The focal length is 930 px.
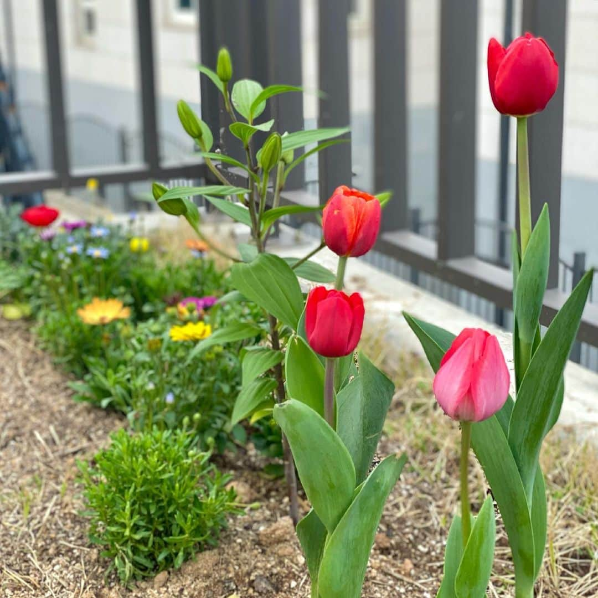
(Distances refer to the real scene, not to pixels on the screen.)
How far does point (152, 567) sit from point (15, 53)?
38.8 ft

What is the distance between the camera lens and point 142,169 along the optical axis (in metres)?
3.66

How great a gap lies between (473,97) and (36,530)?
4.99 ft

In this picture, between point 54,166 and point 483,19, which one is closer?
point 54,166

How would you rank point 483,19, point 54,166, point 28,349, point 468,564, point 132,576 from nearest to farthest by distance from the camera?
point 468,564
point 132,576
point 28,349
point 54,166
point 483,19

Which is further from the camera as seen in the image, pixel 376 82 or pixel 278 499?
pixel 376 82

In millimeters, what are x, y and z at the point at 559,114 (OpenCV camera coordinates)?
(529, -374, 1894)

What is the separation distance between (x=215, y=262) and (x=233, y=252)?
8.5 inches

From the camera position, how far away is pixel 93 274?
2.78 m

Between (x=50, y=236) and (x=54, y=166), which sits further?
(x=54, y=166)

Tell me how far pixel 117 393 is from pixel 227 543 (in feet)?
1.85

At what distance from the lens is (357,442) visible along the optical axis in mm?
1167

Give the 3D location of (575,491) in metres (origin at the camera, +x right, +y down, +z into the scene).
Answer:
(0.54, 0.37, 1.81)

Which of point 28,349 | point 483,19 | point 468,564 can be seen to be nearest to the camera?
point 468,564

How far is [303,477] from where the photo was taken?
42.2 inches

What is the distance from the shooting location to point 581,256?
219cm

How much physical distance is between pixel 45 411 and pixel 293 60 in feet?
4.18

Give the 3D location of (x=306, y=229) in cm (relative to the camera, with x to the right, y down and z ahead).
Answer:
(3, -29, 388)

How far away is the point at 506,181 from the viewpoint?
400 centimetres

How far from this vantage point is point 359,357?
1155 mm

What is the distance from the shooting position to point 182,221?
3.49 meters

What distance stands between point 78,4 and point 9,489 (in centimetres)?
968

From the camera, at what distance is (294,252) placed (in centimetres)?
303
